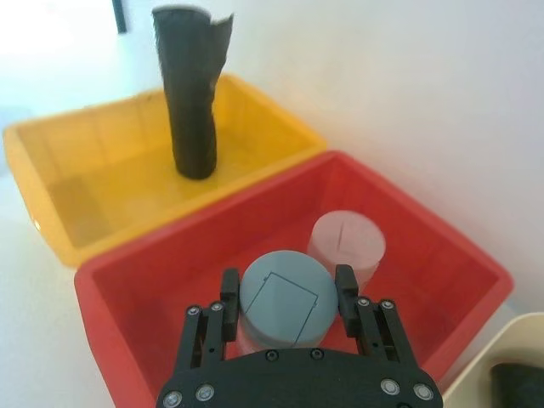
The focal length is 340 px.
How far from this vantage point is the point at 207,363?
0.123 m

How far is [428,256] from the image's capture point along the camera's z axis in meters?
0.263

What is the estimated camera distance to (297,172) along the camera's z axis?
11.07 inches

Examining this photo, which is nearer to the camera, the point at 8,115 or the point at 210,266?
the point at 210,266

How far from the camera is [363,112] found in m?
0.345

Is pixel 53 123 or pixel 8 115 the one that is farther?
pixel 8 115

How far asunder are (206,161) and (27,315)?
0.642ft

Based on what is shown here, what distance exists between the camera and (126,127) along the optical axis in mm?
347

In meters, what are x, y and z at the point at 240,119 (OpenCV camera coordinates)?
(-0.039, -0.100, 0.393)

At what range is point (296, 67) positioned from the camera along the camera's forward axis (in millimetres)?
396

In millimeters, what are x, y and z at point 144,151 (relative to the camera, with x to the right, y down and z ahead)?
(-142, -58, 366)

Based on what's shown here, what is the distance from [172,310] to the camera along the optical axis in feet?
0.811

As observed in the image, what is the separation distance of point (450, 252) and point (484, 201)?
2.79 inches

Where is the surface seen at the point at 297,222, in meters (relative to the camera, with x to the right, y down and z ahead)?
(0.022, 0.017, 0.315)

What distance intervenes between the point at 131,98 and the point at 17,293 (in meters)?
0.201

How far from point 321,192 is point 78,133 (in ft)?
0.798

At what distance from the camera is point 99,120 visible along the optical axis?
328 mm

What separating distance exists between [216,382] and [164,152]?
1.009 feet

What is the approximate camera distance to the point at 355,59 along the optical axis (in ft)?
1.080

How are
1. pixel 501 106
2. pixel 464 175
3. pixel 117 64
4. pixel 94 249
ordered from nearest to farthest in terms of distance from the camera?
pixel 94 249
pixel 501 106
pixel 464 175
pixel 117 64

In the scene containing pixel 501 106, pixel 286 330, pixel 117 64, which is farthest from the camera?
pixel 117 64

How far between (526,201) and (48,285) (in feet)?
1.212

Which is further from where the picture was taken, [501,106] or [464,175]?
[464,175]
